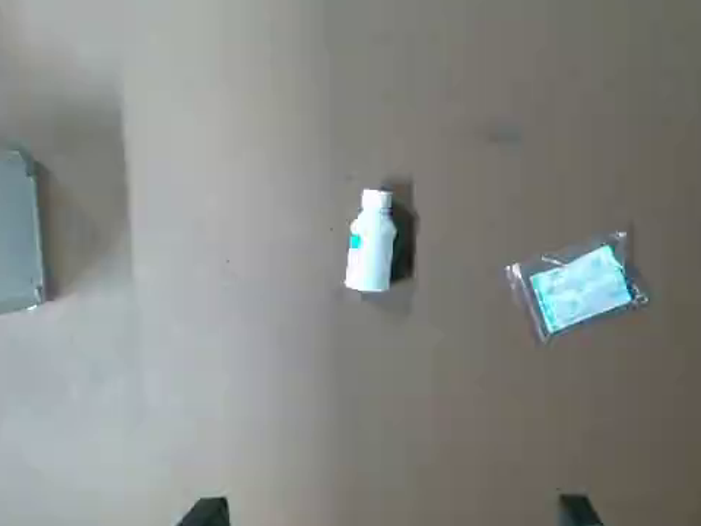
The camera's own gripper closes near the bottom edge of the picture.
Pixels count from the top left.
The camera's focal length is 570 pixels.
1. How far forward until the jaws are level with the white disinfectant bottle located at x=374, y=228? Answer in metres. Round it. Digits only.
0.41
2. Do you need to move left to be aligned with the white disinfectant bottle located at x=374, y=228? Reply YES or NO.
YES
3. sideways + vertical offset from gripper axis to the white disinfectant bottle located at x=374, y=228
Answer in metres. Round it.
0.05 to the left, then 0.08 up
